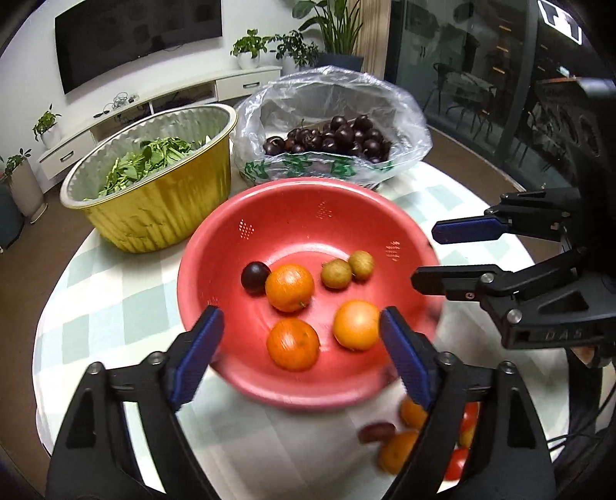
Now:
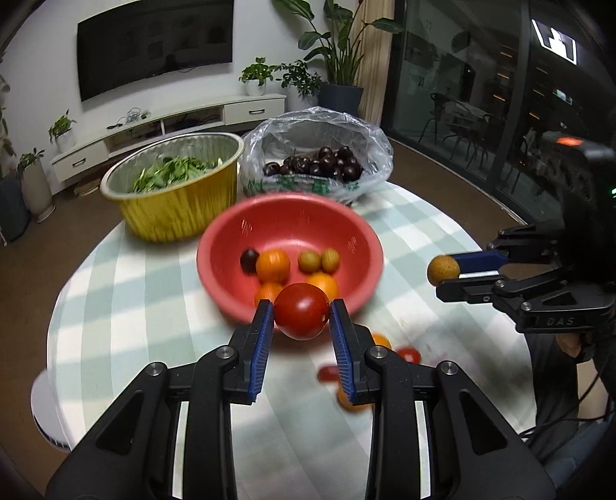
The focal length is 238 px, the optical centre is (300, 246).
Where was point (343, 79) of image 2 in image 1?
[342, 48]
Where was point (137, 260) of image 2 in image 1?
[113, 279]
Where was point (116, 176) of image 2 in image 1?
[83, 173]
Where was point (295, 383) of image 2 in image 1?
[329, 445]
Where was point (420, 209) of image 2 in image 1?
[453, 192]
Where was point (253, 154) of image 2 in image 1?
[249, 127]
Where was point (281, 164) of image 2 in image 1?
[285, 138]
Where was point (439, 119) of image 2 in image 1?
[442, 89]
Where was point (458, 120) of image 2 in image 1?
[461, 91]
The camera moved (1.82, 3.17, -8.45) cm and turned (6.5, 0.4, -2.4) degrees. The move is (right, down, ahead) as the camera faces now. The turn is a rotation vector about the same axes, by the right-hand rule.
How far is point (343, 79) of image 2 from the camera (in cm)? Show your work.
Same point in image 1: (342, 48)
Lens distortion: too large to triangulate
Estimated depth ≈ 174.5 cm
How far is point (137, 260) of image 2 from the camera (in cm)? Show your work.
Same point in image 1: (113, 279)
Lens distortion: too large to triangulate
Estimated depth ≈ 29.0 cm
